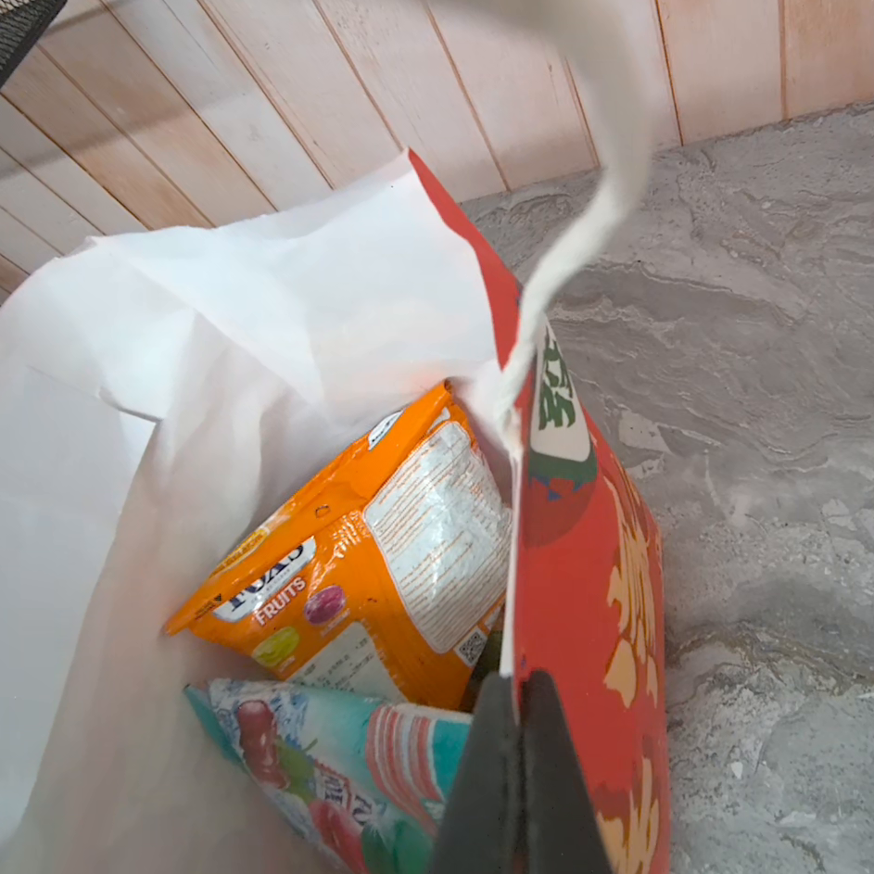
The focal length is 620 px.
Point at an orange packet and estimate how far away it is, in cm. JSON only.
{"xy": [357, 592], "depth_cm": 23.4}
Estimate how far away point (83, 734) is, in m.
0.18
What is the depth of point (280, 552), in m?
0.23
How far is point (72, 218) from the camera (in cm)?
59.2
